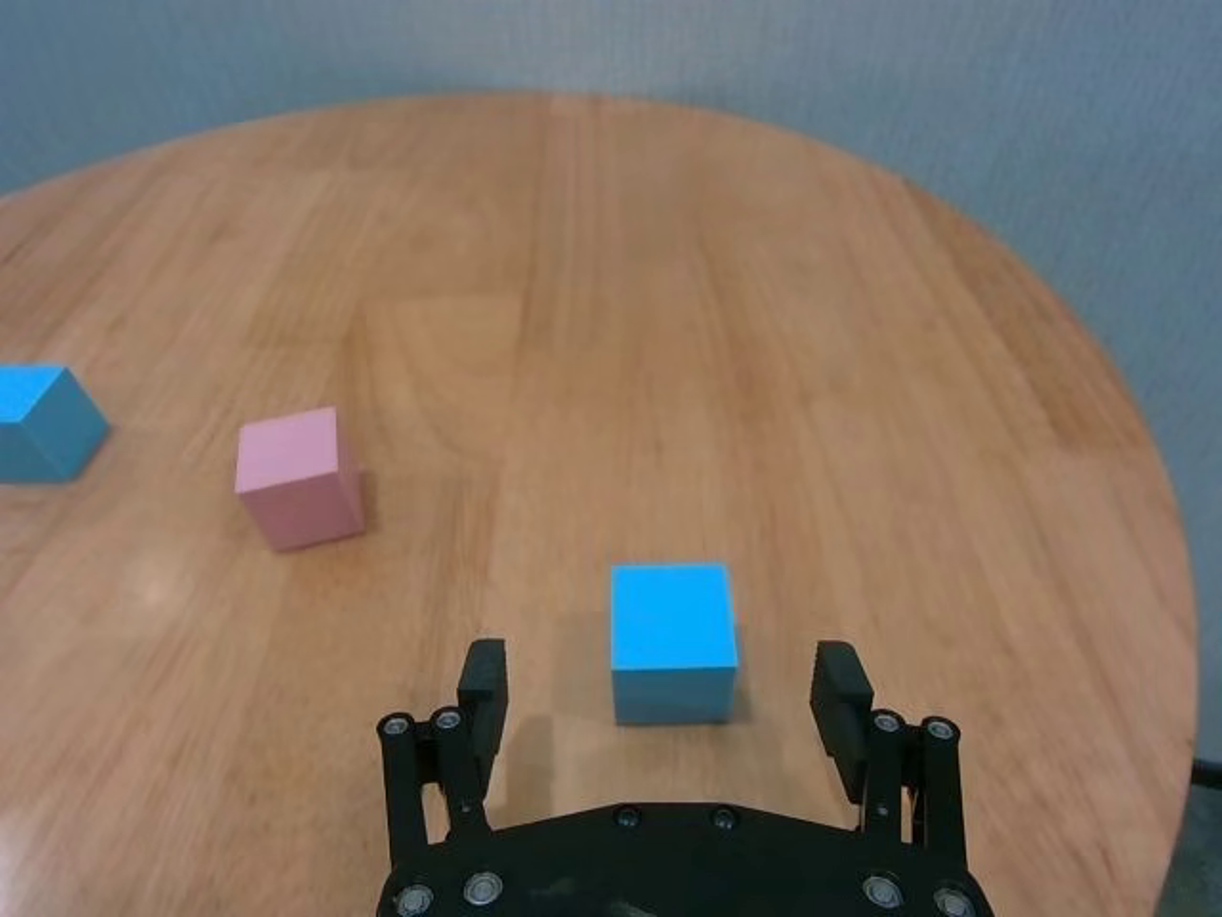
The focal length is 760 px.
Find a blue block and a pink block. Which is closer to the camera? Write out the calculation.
Blue block: at (673, 610), depth ≈ 18.6 cm
Pink block: at (298, 476), depth ≈ 22.3 cm
Comparison: 18.6 < 22.3
Closer to the camera: blue block
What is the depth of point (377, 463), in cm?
26.8
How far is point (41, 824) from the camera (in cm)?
18.5
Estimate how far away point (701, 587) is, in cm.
19.0
